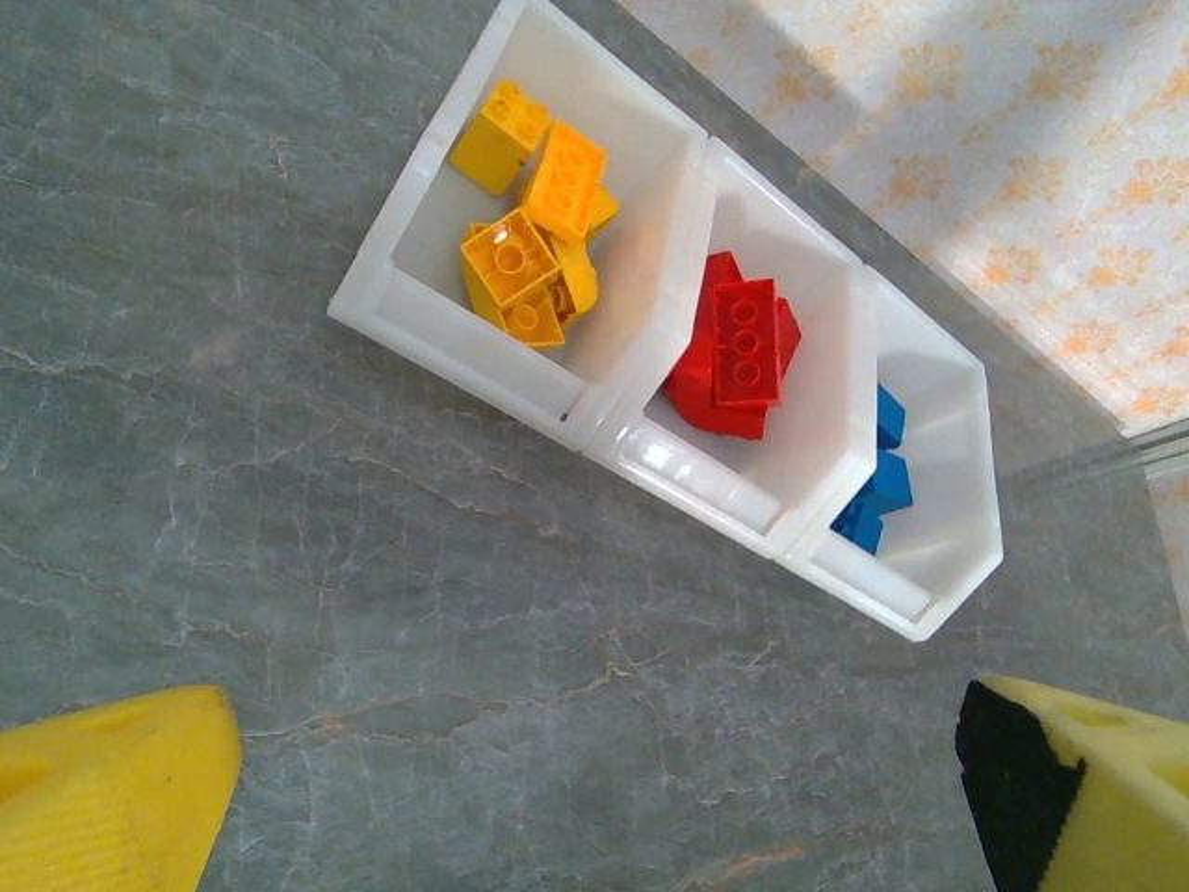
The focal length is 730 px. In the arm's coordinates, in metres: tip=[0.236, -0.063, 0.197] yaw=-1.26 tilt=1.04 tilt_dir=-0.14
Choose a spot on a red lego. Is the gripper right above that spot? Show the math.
Red lego: at (745, 305)
Spot straight below the gripper: (255, 760)
Offset right in the image: about 0.190 m
Offset up in the image: about 0.217 m
Image right, in the arm's axes = (cos(yaw), sin(yaw)) = (cos(-1.26), sin(-1.26)) = (0.306, -0.952)
Image up, in the arm's axes = (-sin(yaw), cos(yaw)) = (0.952, 0.306)
Move = offset right * image right + offset up * image up = 0.190 * (0.306, -0.952) + 0.217 * (0.952, 0.306) = (0.265, -0.114) m
Target = tip + move = (0.236, -0.063) + (0.265, -0.114) = (0.501, -0.177) m
Distance to move = sqrt(0.265^2 + (-0.114)^2) = 0.288 m
Lined up (within 0.02 m)? 0.288 >= 0.02, so no
